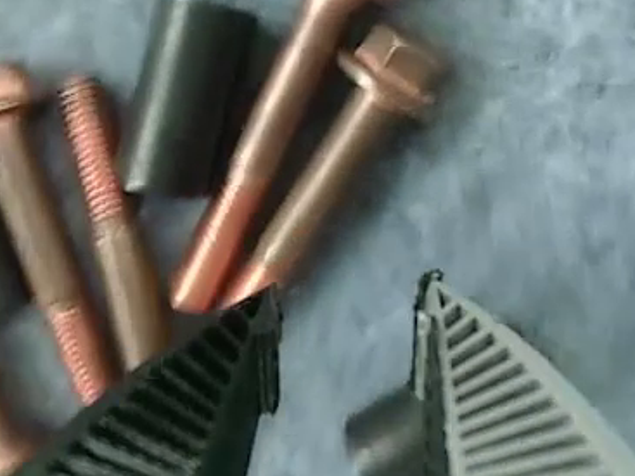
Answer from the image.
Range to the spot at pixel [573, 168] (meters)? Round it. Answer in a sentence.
From where the picture was taken, the spot at pixel [573, 168] is about 0.13 m away.
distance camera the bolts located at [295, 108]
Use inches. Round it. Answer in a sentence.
From the viewpoint of this photo, the bolts located at [295, 108] is 5 in away.
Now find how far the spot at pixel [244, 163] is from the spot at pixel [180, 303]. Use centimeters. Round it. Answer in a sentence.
The estimated distance from the spot at pixel [244, 163] to the spot at pixel [180, 303] is 3 cm.
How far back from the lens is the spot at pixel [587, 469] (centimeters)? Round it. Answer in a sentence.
The spot at pixel [587, 469] has a depth from the camera of 9 cm.
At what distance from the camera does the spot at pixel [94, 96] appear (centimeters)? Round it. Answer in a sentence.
The camera is separated from the spot at pixel [94, 96] by 15 cm.
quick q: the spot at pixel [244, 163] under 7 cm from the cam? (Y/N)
N
